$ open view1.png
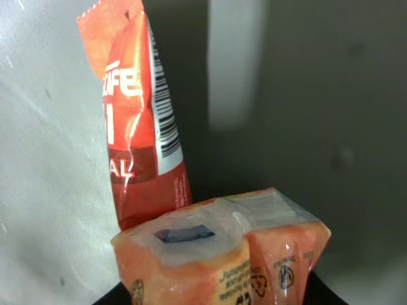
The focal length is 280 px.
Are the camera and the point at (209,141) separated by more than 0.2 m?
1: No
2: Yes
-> 1
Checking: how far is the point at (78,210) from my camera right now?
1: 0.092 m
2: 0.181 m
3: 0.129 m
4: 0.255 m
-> 1
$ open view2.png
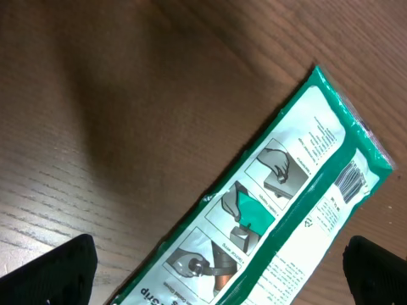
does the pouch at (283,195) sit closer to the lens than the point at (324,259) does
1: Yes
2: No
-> 1
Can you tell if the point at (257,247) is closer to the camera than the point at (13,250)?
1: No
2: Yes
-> 1
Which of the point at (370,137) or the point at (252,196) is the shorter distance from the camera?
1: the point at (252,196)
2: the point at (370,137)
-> 1
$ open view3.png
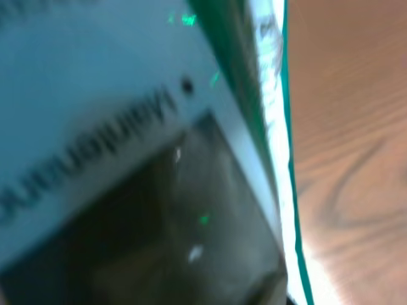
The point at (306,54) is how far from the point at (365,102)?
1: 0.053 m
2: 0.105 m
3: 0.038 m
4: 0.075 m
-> 4
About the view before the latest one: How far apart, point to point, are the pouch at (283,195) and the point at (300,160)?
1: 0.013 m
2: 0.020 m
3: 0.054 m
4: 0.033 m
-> 4
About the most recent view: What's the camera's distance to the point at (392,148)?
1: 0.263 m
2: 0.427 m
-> 1
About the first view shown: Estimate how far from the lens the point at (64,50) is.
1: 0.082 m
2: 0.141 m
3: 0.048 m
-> 1
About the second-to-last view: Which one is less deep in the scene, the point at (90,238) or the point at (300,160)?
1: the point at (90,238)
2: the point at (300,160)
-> 1
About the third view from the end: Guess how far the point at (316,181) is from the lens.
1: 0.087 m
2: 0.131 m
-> 1
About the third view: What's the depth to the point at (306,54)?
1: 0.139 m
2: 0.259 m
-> 2
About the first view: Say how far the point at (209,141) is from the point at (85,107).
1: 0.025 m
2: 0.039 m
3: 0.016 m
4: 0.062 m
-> 2
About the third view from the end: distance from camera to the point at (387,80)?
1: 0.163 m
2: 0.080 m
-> 2
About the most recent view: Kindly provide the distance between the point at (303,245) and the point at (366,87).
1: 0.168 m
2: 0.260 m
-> 1
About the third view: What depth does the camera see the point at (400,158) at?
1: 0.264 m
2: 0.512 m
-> 1
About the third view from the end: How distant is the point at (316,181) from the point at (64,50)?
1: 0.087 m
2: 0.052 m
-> 1
